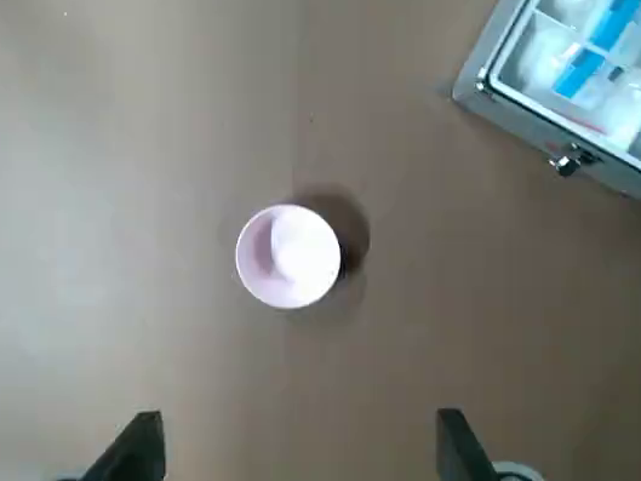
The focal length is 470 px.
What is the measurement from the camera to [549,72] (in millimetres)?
445

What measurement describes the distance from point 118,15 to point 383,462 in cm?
64.7

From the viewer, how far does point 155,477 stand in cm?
13.0

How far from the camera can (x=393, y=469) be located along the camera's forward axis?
0.63 m

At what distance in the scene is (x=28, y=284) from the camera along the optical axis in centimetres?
60.3

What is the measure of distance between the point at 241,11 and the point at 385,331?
0.41 m

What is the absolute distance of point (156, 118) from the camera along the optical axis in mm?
554

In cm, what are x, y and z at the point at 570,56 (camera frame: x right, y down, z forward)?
(23.1, -17.1, 43.0)

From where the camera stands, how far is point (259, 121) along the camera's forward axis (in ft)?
1.80

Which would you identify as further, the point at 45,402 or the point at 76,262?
the point at 45,402

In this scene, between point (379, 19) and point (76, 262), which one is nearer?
point (379, 19)

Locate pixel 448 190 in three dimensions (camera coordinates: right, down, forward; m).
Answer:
(0.153, -0.059, 0.555)

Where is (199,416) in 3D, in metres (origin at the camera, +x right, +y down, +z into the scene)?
(-0.163, 0.238, 0.630)

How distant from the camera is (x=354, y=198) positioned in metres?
0.56

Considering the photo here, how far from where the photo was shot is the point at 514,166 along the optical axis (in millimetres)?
546

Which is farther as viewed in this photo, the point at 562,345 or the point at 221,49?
the point at 562,345

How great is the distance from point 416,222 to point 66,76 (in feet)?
1.45

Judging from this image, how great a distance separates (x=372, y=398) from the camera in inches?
24.16

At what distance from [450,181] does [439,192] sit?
0.02m

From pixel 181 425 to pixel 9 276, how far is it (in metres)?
0.29

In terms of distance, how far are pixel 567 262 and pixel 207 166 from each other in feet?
1.48

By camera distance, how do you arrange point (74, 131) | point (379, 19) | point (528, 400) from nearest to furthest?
point (379, 19) → point (74, 131) → point (528, 400)

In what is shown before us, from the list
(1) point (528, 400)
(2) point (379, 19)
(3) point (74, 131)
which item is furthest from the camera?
(1) point (528, 400)
